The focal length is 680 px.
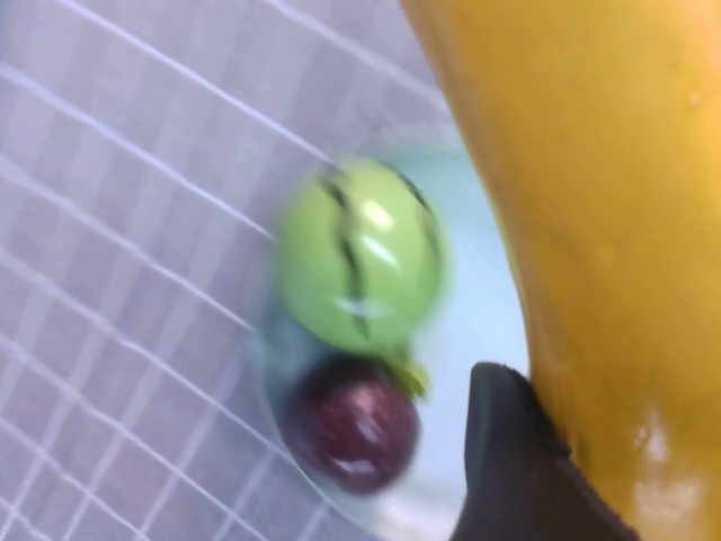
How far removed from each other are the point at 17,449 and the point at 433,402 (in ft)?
0.92

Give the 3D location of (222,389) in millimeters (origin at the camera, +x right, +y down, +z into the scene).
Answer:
(-75, 62, 384)

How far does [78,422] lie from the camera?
42.3 cm

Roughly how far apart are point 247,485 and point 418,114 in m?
0.23

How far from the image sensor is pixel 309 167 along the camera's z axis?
0.34 m

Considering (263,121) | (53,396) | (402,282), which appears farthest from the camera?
(53,396)

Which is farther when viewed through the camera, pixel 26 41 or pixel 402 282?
pixel 26 41

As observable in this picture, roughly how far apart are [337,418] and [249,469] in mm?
114

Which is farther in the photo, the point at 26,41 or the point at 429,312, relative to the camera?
the point at 26,41

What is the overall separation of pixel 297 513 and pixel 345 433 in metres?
0.11

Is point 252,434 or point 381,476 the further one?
point 252,434

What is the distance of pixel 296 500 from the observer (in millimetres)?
379

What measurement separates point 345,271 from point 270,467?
16.6cm

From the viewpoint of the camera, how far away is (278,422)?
0.37 metres

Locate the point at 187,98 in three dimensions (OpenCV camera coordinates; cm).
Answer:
(-8.7, -9.4, 35.5)

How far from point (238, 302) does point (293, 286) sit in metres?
0.10

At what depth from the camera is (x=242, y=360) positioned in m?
0.38

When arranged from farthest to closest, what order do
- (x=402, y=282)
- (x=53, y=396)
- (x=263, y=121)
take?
(x=53, y=396)
(x=263, y=121)
(x=402, y=282)

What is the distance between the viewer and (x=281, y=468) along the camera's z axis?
0.38 metres

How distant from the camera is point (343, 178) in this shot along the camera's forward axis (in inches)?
10.88

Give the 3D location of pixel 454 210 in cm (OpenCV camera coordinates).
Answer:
(4.6, -3.2, 31.5)

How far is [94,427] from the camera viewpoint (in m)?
0.42

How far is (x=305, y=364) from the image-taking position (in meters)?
0.35
